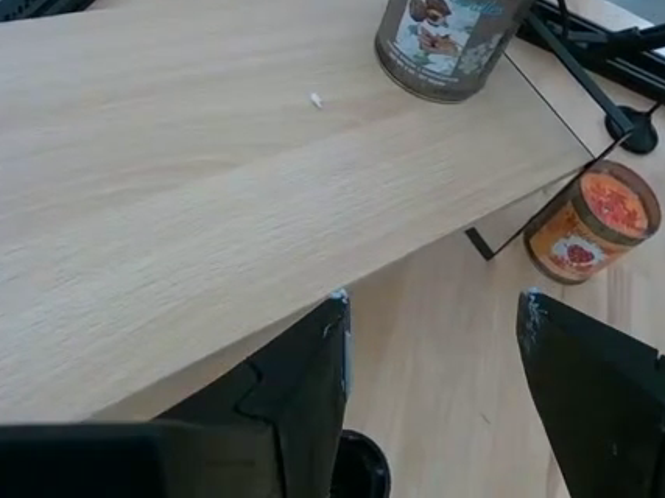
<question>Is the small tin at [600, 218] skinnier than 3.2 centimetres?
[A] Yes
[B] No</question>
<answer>[B] No</answer>
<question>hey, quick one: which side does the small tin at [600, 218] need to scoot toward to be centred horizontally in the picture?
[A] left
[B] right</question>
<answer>[A] left</answer>
